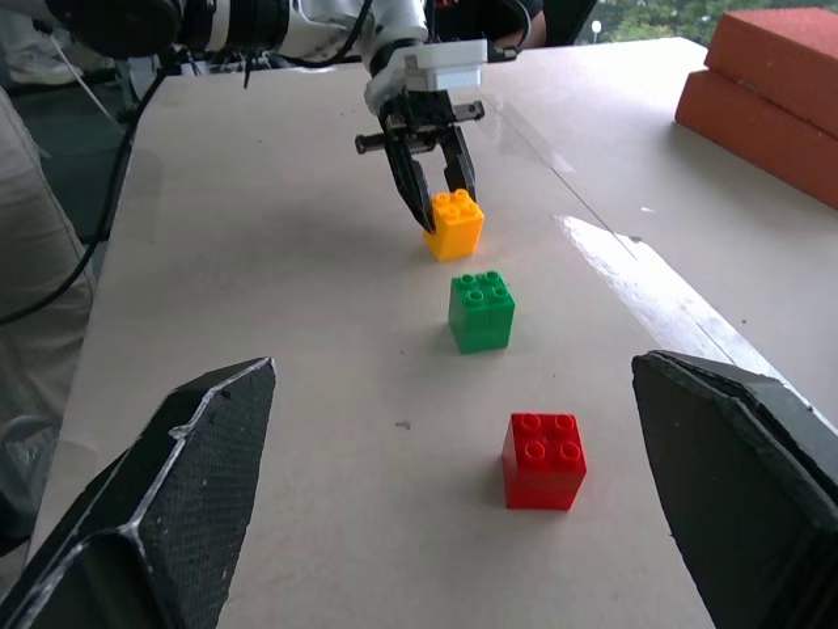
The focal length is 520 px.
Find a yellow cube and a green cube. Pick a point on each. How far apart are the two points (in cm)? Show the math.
Yellow cube: pixel (458, 216), depth ≈ 36.5 cm
Green cube: pixel (481, 307), depth ≈ 29.7 cm
Offset across the image ≈ 6.5 cm
Depth offset = 36.5 - 29.7 = 6.8 cm
Straight-line distance = sqrt(offset across the image^2 + depth offset^2) = sqrt(6.5^2 + 6.8^2) = 9.4 cm
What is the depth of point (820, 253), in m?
0.389
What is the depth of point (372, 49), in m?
0.388
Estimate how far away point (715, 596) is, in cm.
7.2
